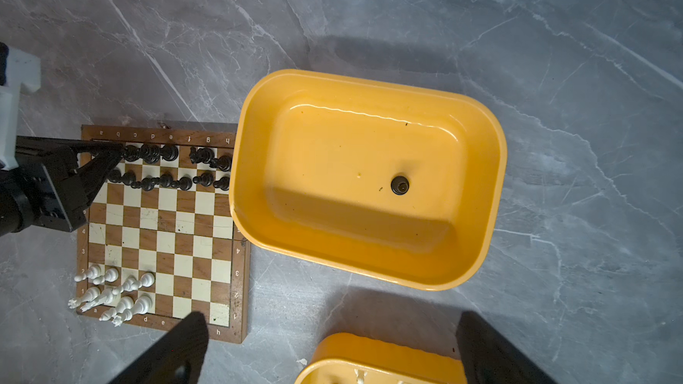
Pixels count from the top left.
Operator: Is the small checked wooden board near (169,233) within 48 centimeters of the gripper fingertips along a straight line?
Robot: yes
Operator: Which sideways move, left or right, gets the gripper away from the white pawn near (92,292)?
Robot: right
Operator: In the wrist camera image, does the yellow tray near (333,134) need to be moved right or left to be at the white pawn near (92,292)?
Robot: left
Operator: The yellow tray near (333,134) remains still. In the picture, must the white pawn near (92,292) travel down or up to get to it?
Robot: up
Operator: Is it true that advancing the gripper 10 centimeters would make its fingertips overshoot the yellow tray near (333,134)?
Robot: no
